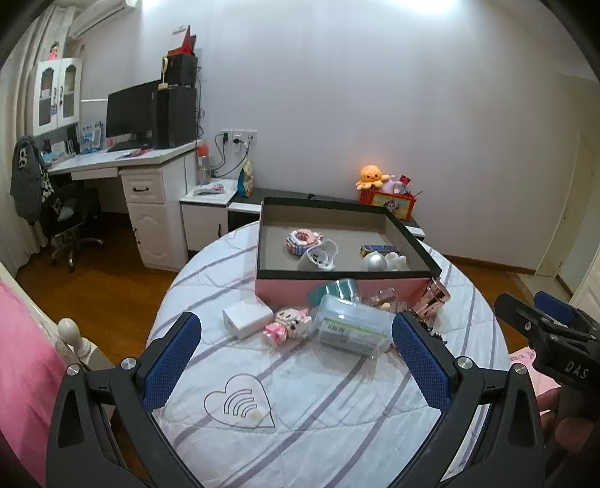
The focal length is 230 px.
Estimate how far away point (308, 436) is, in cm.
15.9
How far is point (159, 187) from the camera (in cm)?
100.1
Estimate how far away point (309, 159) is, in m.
1.42
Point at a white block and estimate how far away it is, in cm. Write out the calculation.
Pixel: (248, 317)
Edges: (226, 327), (268, 306)
Span in the image = √((268 - 226)² + (327 - 306)²) = 47 px
True span ≈ 5.6 cm
Depth = focal length · true span / span in the image = 230 · 5.6 / 47 = 27.4 cm
